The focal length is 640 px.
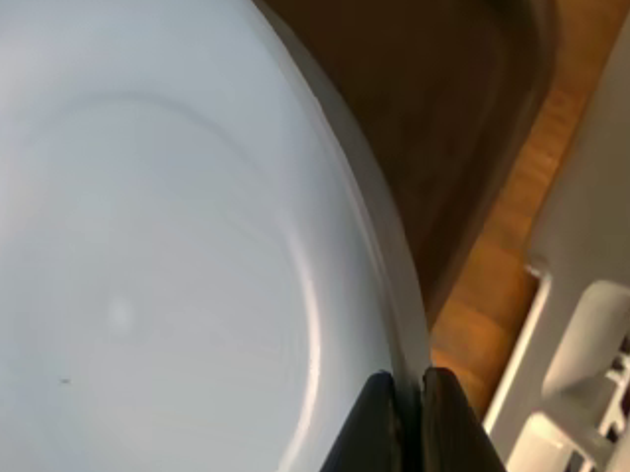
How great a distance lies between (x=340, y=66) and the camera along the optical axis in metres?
0.229

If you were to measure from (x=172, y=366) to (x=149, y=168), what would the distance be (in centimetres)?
4.0

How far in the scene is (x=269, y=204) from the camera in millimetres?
118

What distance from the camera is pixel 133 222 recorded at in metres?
0.132

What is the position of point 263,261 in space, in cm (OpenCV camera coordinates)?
(-0.9, 0.5, 12.2)

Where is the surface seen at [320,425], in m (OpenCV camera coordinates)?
(0.002, 0.037, 0.128)

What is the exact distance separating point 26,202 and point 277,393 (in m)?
0.066

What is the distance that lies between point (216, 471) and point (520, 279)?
0.455 feet

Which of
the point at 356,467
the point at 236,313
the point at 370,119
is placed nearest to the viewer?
the point at 356,467

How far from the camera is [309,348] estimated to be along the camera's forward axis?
0.406 feet

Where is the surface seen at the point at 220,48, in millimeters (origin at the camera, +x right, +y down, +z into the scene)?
(-15, -31, 107)

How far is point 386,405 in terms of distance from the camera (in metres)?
0.081

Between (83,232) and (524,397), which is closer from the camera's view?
(83,232)

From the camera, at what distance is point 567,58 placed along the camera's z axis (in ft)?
0.745

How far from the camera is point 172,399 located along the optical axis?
0.137 m

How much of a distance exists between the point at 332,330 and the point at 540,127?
14.8cm

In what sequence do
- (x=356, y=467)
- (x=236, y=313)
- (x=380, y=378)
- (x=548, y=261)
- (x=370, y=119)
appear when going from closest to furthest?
(x=356, y=467), (x=380, y=378), (x=236, y=313), (x=548, y=261), (x=370, y=119)

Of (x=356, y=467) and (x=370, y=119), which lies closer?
(x=356, y=467)

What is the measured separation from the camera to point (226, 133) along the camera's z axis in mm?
117

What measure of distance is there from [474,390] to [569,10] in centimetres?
14.7

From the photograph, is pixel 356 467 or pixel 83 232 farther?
pixel 83 232

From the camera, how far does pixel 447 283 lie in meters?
0.231

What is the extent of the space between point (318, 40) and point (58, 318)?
0.440ft
